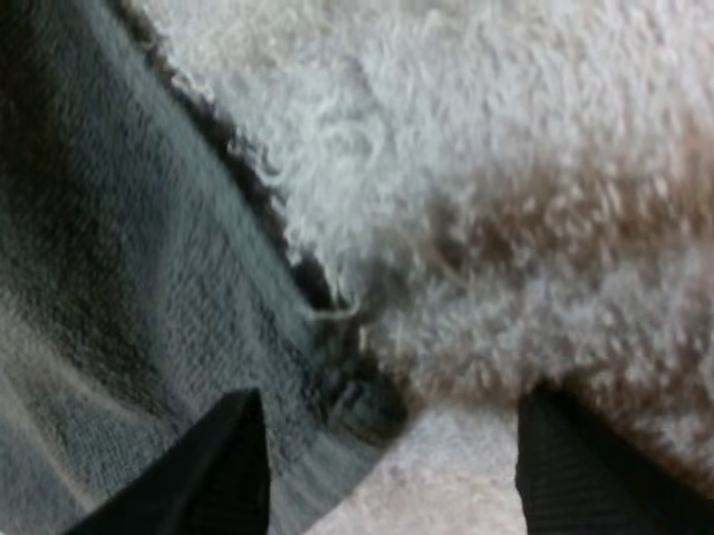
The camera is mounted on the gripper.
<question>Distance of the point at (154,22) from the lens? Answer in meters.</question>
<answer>0.140 m or so.</answer>
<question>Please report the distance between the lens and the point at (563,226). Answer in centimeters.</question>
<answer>It's roughly 10.2 cm from the lens.</answer>
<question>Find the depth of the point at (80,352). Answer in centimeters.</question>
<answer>Its depth is about 17.5 cm.</answer>
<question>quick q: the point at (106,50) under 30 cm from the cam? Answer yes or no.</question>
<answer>Yes.</answer>
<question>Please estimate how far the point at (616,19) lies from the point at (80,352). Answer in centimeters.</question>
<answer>Approximately 14.6 cm.</answer>
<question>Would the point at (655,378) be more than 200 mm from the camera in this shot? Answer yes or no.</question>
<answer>No.</answer>
